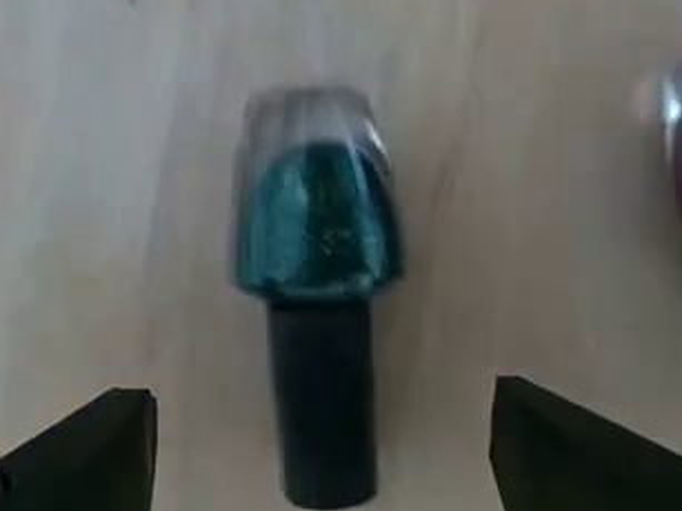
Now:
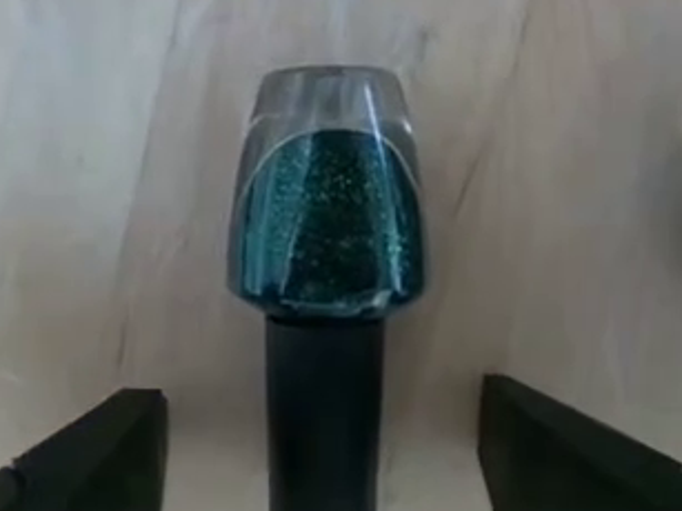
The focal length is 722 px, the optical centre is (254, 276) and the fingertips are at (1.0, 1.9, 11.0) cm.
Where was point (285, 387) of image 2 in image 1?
[286, 366]
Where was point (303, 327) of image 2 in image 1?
[298, 312]
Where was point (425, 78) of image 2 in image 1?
[394, 92]
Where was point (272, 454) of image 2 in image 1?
[280, 427]
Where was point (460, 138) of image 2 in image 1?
[432, 142]
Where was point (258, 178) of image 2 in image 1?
[251, 187]
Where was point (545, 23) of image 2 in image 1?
[497, 36]
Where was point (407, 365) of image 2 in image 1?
[402, 348]
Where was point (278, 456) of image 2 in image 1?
[286, 429]
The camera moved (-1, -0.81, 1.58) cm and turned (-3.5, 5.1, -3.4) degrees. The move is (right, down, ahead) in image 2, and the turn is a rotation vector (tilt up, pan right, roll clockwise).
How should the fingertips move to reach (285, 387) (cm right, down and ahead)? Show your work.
In image 1: (286, 366)
Lens distortion: small
Corrected for the turn = (286, 366) rotated by (3.5, -5.1, 3.4) degrees = (218, 321)
Shift in x = 218 − 285 = -67 px
Pixels from centre = 218 − 254 = -36 px
Depth = (focal length × move right − pixels from centre × move ahead) / shift = (722 × (-1) − (-36) × 1.58) / (-67) = (-722 − (-56.88)) / (-67) = -665.12 / (-67) = 9.9 cm
Right of the camera = (x − centre x) × depth / focal length = (285 − 254) × 9.9 / 722 = 0.4 cm
Down from the camera = (y − centre y) × depth / focal length = (387 − 276) × 9.9 / 722 = 1.5 cm
Offset = (right, down, depth) − fingertips = (0.4, 1.5, 9.9) − (1.0, 1.9, 11.0) = (-0.6, -0.4, -1.1) cm
If I closed now, would that point be between the fingertips? yes
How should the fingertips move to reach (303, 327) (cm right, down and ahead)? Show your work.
In image 1: (298, 312)
Lens distortion: small
Corrected for the turn = (298, 312) rotated by (3.5, -5.1, 3.4) degrees = (233, 268)
Shift in x = 233 − 303 = -70 px
Pixels from centre = 233 − 254 = -21 px
Depth = (focal length × move right − pixels from centre × move ahead) / shift = (722 × (-1) − (-21) × 1.58) / (-70) = (-722 − (-33.18)) / (-70) = -688.82 / (-70) = 9.8 cm
Right of the camera = (x − centre x) × depth / focal length = (303 − 254) × 9.8 / 722 = 0.7 cm
Down from the camera = (y − centre y) × depth / focal length = (327 − 276) × 9.8 / 722 = 0.7 cm
Offset = (right, down, depth) − fingertips = (0.7, 0.7, 9.8) − (1.0, 1.9, 11.0) = (-0.3, -1.2, -1.2) cm
If I closed now, would that point be between the fingertips? maybe
